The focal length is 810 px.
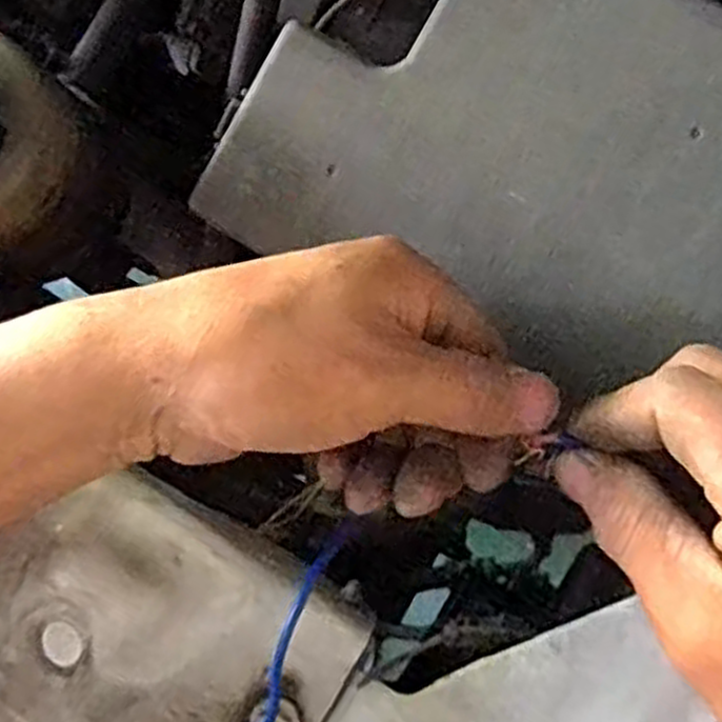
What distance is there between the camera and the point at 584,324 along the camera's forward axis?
0.970 feet

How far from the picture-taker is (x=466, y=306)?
25.8 cm

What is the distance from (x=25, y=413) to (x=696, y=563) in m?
0.181

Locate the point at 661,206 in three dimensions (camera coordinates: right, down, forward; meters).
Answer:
(0.109, -0.057, 0.282)

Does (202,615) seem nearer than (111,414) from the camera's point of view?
No

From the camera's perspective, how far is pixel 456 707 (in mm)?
289

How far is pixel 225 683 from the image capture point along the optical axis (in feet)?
0.955

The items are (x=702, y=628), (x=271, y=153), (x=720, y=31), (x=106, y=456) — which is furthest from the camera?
(x=271, y=153)

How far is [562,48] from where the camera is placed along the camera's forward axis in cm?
27.9

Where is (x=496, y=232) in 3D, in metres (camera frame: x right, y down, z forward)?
(0.051, -0.049, 0.296)

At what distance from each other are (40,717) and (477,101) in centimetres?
25.4

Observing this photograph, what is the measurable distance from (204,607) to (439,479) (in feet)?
0.300

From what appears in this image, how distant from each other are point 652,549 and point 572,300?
0.327 ft

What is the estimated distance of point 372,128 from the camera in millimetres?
301

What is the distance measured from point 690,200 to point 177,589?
22.1cm

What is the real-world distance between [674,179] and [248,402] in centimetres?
17.2

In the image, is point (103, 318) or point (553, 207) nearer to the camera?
point (103, 318)

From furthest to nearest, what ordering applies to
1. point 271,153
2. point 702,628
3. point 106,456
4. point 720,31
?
point 271,153, point 720,31, point 106,456, point 702,628

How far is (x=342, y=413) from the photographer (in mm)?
225

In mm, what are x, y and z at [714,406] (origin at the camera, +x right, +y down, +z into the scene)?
(93, 11, 213)

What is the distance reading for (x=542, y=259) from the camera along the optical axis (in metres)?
0.295

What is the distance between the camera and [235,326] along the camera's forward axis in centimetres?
21.9

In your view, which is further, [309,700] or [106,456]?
[309,700]
